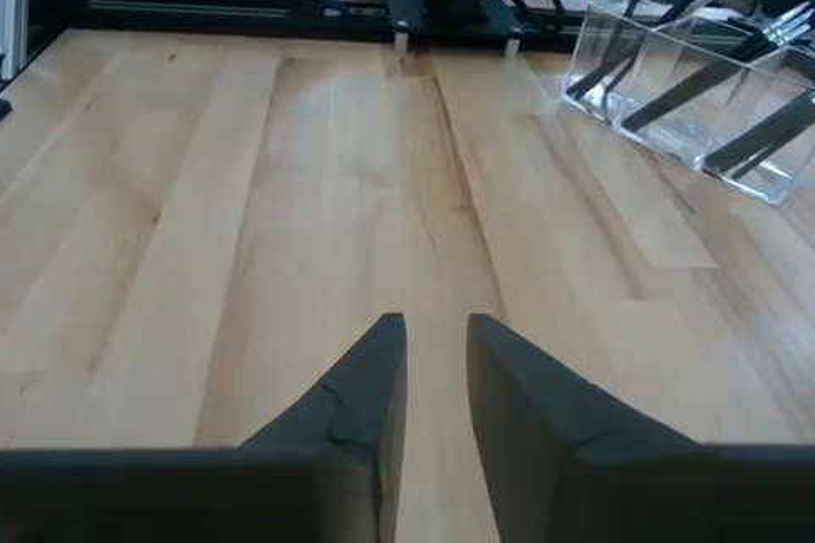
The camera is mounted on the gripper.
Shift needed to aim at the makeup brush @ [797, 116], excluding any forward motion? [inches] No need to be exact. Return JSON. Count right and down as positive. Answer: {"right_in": 9, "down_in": -1}
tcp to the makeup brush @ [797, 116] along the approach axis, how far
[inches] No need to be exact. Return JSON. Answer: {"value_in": 9}
